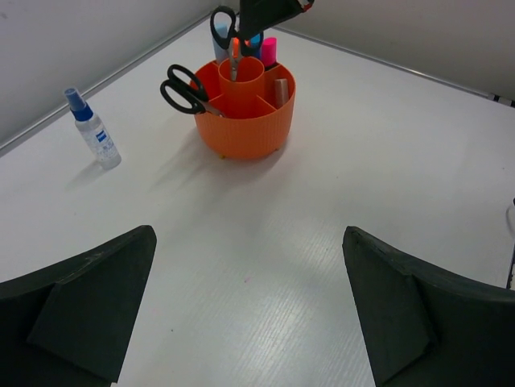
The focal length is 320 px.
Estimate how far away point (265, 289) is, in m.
0.364
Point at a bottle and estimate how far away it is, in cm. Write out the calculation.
Position in the image: (92, 131)
Opposite edges: (67, 88), (115, 166)
Apparent size = sqrt((115 - 67)^2 + (166 - 88)^2) = 92 px
Physical size ≈ 12.3 cm
Distance = focal length * physical size / apparent size = 320 * 12.3 / 92 = 42.8 cm
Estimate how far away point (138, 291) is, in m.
0.132
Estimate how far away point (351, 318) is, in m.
0.345
